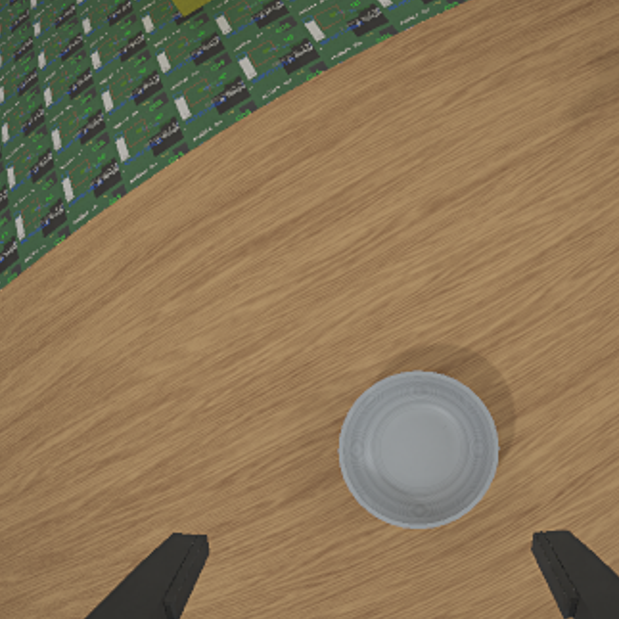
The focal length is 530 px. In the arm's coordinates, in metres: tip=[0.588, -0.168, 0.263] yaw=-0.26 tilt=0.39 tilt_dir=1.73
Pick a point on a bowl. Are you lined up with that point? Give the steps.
Bowl: at (418, 449)
Where the gripper would land: (431, 452)
Gap right in the picture ≈ -0.009 m
Gap up in the picture ≈ 0.002 m
Picture right, in the arm's axes = (cos(yaw), sin(yaw)) = (cos(-0.26), sin(-0.26)) = (0.966, -0.257)
Picture up, in the arm's axes = (-sin(yaw), cos(yaw)) = (0.257, 0.966)
Move = gap right × picture right + gap up × picture up = -0.009 × (0.966, -0.257) + 0.002 × (0.257, 0.966) = (-0.008, 0.004) m
New position = tip + move = (0.588, -0.168) + (-0.008, 0.004) = (0.580, -0.164) m
Length of the move = √((-0.008)² + 0.004²) = 0.009 m
Lined up (within 0.02 m)? 0.009 < 0.02, so yes
